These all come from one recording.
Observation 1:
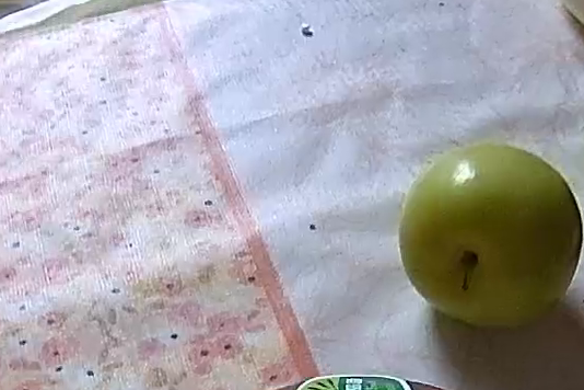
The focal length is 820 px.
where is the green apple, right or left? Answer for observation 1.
right
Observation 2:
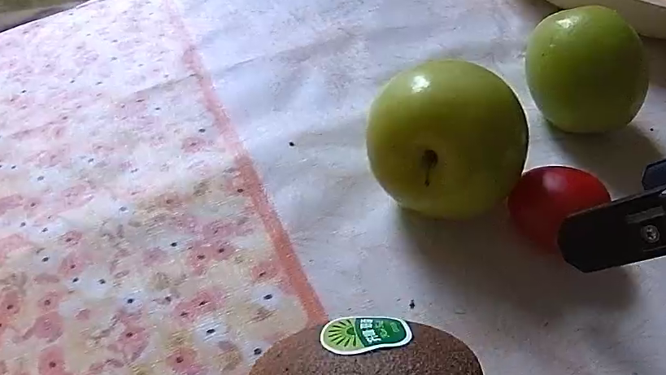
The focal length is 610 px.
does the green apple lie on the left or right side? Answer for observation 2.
right
